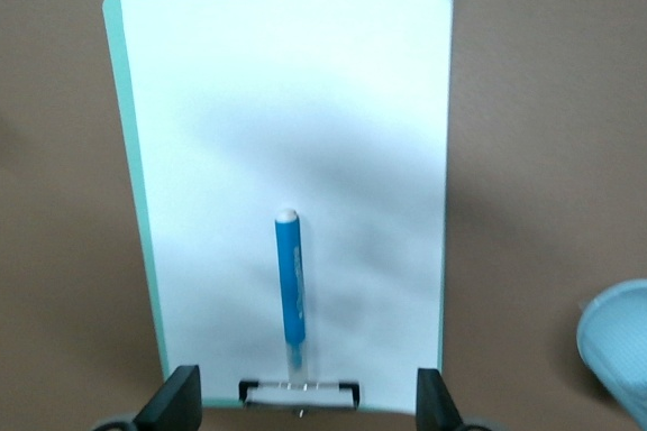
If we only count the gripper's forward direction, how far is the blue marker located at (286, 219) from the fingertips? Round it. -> 14 cm
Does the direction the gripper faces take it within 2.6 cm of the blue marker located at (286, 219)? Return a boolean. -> false
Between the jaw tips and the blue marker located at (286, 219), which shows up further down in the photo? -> the jaw tips
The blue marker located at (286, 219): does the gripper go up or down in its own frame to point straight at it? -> up
